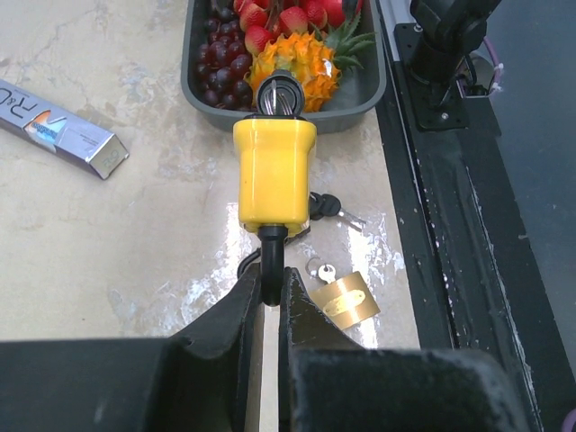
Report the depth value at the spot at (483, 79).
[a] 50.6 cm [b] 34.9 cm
[a] 50.6 cm
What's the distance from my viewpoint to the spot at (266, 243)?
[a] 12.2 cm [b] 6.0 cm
[a] 12.2 cm
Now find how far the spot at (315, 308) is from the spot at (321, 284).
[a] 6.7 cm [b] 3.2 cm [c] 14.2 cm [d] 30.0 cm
[d] 30.0 cm
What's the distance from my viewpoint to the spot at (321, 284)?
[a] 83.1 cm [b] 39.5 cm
[b] 39.5 cm
